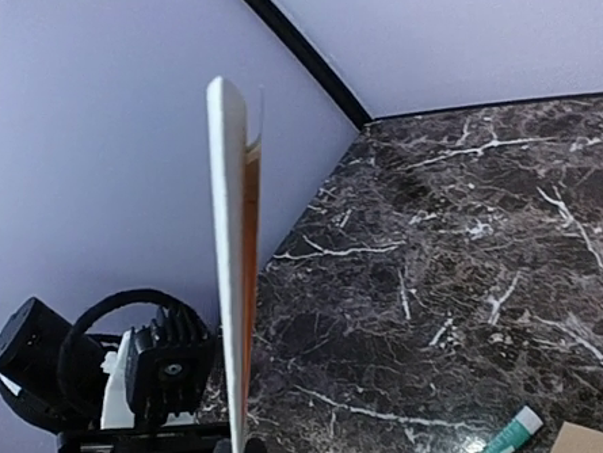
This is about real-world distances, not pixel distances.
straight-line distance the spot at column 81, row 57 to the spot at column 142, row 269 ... 38.3 cm
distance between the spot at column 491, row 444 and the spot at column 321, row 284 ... 39.3 cm
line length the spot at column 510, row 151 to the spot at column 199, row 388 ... 56.3 cm
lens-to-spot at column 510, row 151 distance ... 61.2 cm
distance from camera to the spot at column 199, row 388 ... 20.4 cm
